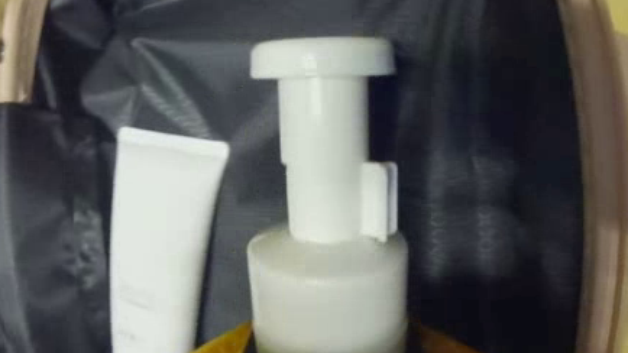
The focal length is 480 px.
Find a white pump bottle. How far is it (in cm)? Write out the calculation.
Position in the image: (324, 258)
Edges: (251, 276), (405, 276)
Size in the image = 405 - 251 = 154 px
True size ≈ 3.5 cm
Depth = focal length * true size / size in the image = 480 * 3.5 / 154 = 10.9 cm
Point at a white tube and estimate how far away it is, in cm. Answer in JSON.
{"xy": [171, 167], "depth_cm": 21.6}
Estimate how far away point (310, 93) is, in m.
0.100
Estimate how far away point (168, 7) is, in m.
0.225
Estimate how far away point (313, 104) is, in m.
0.100
